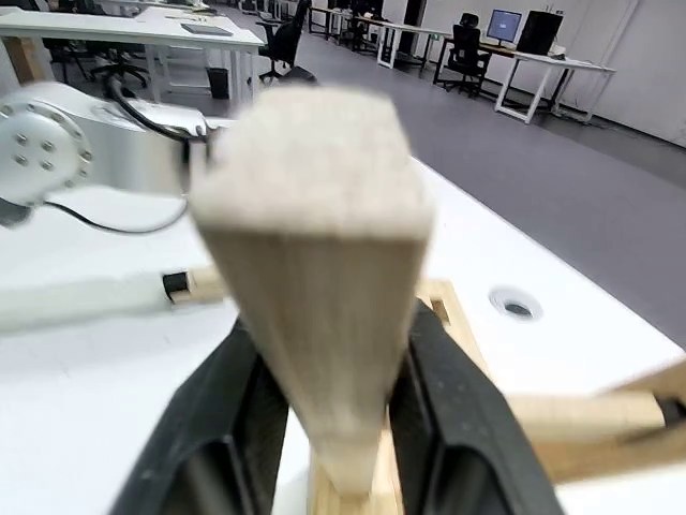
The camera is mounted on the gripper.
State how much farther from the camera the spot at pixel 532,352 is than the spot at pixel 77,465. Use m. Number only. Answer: 0.12
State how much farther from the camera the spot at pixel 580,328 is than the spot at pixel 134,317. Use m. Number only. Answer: 0.06
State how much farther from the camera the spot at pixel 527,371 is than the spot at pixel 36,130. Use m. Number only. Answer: 0.11
